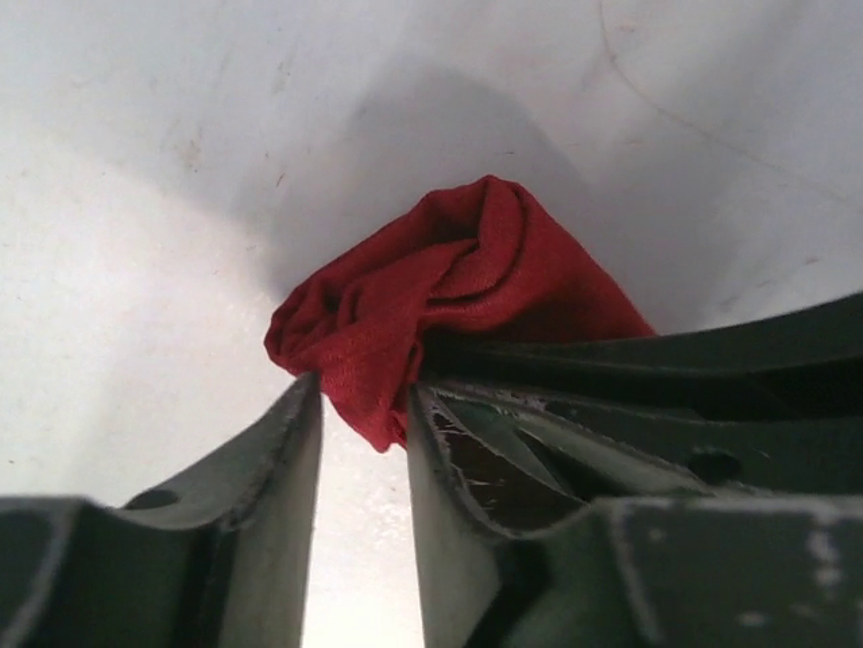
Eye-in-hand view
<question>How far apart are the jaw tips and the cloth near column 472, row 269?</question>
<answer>4.3cm</answer>
